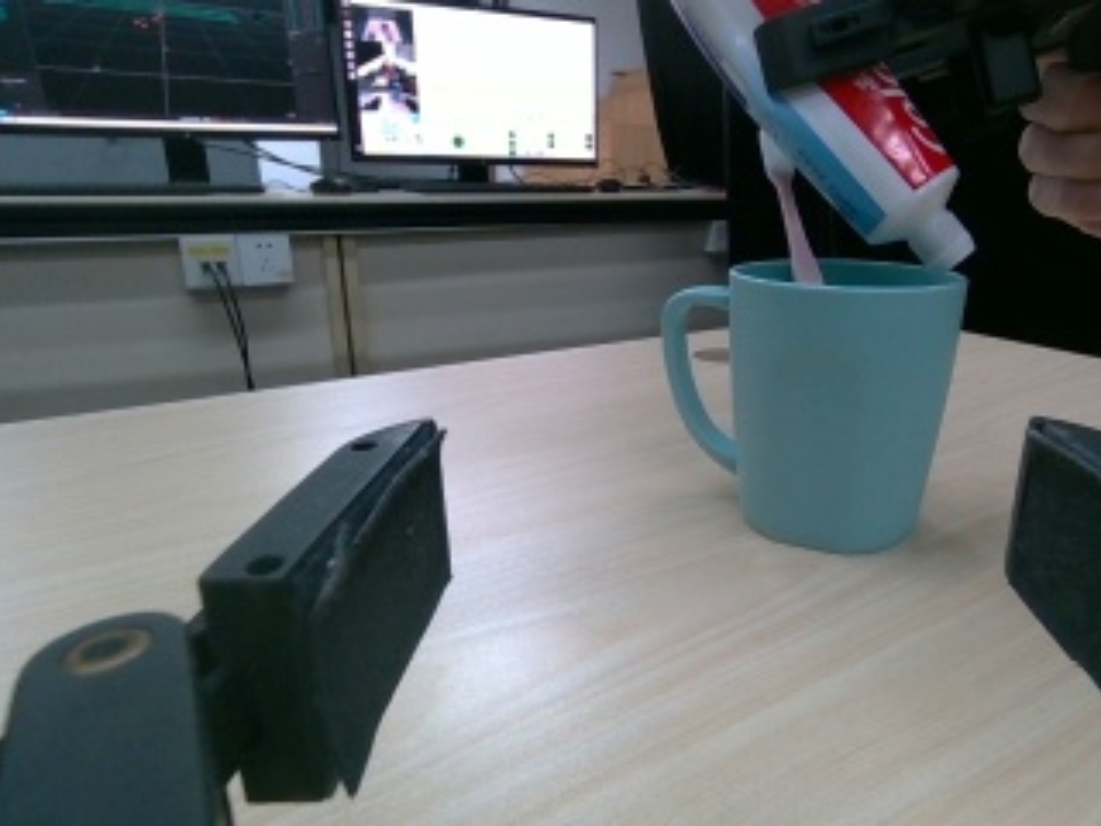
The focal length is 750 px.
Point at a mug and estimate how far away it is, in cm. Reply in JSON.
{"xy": [844, 345], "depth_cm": 25.0}
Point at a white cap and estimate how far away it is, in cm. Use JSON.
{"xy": [941, 239], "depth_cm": 26.3}
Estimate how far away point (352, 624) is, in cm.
7.2
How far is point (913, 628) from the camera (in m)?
0.236
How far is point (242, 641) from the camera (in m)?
0.063
